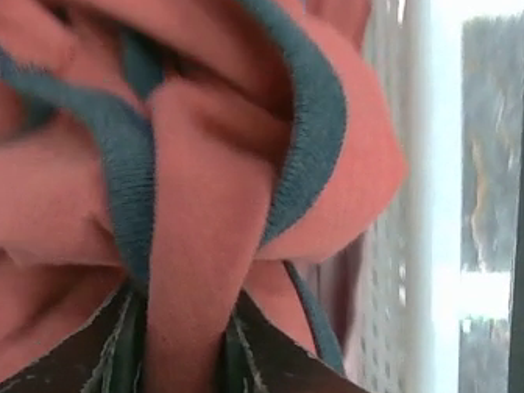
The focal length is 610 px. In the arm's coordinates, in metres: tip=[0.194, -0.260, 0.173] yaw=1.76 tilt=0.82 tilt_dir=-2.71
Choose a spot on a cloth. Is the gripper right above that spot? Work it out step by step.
Cloth: at (192, 145)
Going straight down, the gripper lands at: (180, 285)
Offset right in the image ≈ 0.008 m
Offset up in the image ≈ 0.033 m
Image right, in the arm's axes = (cos(yaw), sin(yaw)) = (cos(1.76), sin(1.76)) = (-0.188, 0.982)
Image up, in the arm's axes = (-sin(yaw), cos(yaw)) = (-0.982, -0.188)
Move = offset right × image right + offset up × image up = 0.008 × (-0.188, 0.982) + 0.033 × (-0.982, -0.188) = (-0.034, 0.002) m
Goal = tip + move = (0.194, -0.260) + (-0.034, 0.002) = (0.160, -0.258) m
Distance to move = √((-0.034)² + 0.002²) = 0.034 m
Lined up (within 0.02 m)? 0.034 ≥ 0.02, so no
